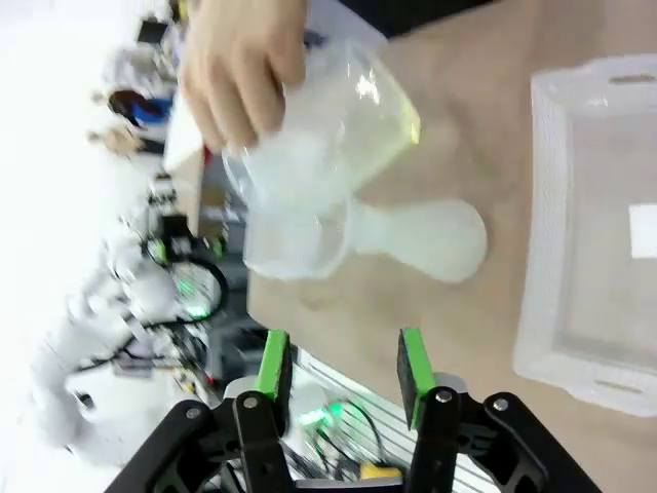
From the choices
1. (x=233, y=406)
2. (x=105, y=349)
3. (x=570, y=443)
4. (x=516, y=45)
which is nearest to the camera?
(x=233, y=406)

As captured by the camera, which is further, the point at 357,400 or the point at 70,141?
the point at 70,141

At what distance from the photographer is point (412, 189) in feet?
1.76

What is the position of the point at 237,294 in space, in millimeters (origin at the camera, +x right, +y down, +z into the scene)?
(-597, 278, 2354)

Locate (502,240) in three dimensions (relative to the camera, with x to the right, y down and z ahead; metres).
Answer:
(0.205, -0.012, 0.411)

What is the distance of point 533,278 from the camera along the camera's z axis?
1.010ft

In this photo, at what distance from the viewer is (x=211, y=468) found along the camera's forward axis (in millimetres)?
97

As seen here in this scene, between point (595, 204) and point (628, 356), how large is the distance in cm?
15.9

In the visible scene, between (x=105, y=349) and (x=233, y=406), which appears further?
(x=105, y=349)

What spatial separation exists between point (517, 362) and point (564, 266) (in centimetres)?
11.8

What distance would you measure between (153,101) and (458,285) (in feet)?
13.04

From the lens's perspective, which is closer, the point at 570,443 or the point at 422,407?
the point at 422,407

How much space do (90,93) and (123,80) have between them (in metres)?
0.39

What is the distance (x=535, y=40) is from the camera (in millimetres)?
364

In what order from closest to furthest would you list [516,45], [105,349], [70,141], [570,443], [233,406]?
[233,406]
[570,443]
[516,45]
[105,349]
[70,141]

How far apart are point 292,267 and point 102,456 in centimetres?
57.0

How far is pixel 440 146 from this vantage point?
493 millimetres

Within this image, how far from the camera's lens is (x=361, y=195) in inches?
24.74

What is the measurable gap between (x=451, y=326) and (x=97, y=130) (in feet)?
13.40

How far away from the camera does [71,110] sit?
3063mm

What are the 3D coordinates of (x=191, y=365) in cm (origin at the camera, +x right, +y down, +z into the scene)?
(-77.2, 63.5, 191.8)

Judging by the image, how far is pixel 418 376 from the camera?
115 millimetres

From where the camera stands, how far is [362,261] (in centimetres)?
62.2
